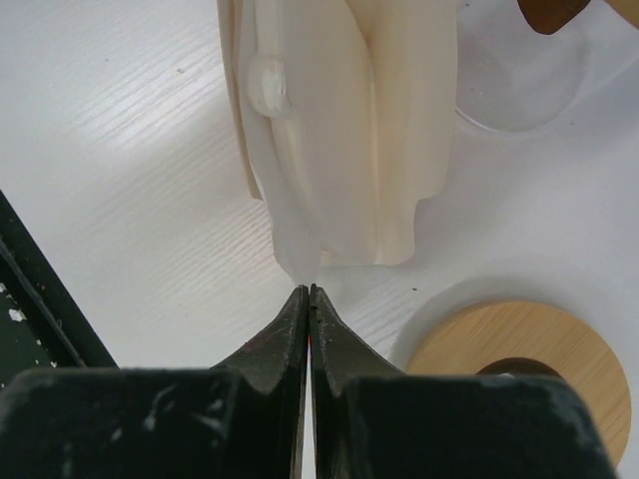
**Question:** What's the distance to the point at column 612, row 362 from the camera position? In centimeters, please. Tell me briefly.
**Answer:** In this image, the depth of the point at column 612, row 362 is roughly 20.0 cm.

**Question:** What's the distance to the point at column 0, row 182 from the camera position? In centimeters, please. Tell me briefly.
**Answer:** In this image, the depth of the point at column 0, row 182 is roughly 22.6 cm.

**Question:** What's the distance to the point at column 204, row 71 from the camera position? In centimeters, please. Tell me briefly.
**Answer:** In this image, the depth of the point at column 204, row 71 is roughly 22.1 cm.

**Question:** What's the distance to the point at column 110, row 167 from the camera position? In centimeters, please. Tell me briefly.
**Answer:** In this image, the depth of the point at column 110, row 167 is roughly 22.4 cm.

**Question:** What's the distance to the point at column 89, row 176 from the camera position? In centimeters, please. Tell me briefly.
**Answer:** In this image, the depth of the point at column 89, row 176 is roughly 22.5 cm.

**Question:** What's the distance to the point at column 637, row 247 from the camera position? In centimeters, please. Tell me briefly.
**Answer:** In this image, the depth of the point at column 637, row 247 is roughly 22.1 cm.

